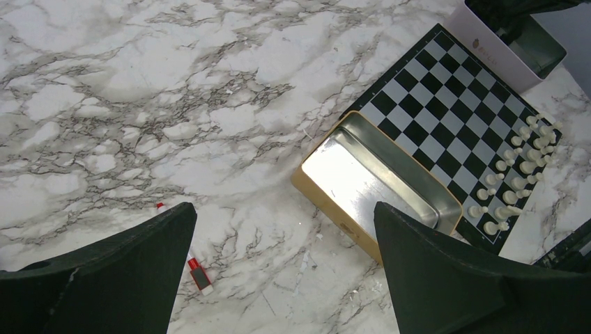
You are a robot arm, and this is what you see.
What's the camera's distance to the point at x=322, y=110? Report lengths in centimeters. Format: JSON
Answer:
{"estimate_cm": 43}
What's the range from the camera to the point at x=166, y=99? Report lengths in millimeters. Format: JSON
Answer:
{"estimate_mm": 380}
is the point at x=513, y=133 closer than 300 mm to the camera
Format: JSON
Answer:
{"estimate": false}
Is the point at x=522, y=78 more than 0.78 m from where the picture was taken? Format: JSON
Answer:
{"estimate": false}
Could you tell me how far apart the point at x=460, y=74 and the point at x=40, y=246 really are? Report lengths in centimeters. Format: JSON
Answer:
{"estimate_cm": 61}
